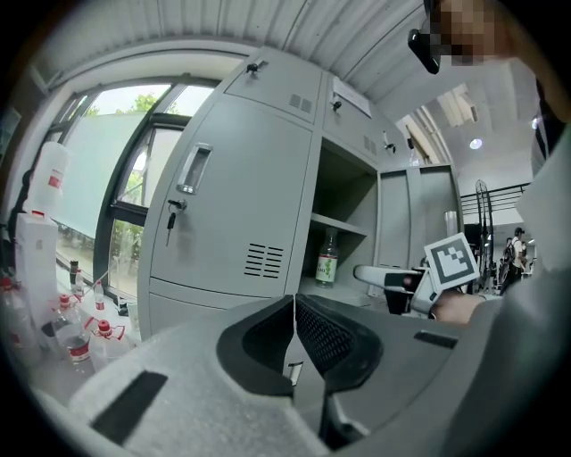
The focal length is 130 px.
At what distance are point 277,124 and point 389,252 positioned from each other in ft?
1.514

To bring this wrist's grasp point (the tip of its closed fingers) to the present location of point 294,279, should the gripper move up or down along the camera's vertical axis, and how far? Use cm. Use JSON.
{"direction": "down", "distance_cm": 5.1}

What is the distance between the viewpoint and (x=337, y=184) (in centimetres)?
59.5

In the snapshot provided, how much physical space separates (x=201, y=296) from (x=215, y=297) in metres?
0.026

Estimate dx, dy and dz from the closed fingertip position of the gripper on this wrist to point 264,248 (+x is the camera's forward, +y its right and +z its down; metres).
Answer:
(0.139, -0.055, -0.016)

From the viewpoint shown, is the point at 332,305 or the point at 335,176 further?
the point at 335,176

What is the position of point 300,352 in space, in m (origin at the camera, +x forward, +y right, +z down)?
(0.257, 0.026, 0.296)

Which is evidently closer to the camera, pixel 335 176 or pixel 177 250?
pixel 177 250

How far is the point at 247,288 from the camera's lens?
9.11 inches

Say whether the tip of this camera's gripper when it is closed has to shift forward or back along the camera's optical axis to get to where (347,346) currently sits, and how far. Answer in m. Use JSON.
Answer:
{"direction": "back", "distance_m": 0.060}

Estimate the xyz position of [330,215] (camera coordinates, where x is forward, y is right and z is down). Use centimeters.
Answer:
(65.8, 20.6, -6.7)

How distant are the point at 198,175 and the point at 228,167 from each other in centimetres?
5.9

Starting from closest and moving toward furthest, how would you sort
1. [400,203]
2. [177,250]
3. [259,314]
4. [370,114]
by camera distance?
1. [259,314]
2. [177,250]
3. [400,203]
4. [370,114]

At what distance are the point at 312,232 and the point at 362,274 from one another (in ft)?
1.609

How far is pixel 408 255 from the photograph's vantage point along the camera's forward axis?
29.9 cm

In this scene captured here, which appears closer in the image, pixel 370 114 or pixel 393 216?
pixel 393 216

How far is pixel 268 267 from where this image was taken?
0.248 meters

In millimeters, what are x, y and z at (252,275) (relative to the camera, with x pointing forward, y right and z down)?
(237, -67, 86)

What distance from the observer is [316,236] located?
717 mm

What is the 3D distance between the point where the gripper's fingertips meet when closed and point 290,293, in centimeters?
17.0

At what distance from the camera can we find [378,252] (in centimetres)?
36.8

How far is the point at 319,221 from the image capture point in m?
0.361

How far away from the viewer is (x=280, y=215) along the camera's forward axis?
0.870 ft

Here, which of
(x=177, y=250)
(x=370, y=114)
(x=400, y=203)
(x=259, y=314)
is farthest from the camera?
(x=370, y=114)

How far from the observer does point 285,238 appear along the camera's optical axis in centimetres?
26.5

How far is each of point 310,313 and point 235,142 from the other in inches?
12.31

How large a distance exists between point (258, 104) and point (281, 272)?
1.323 feet
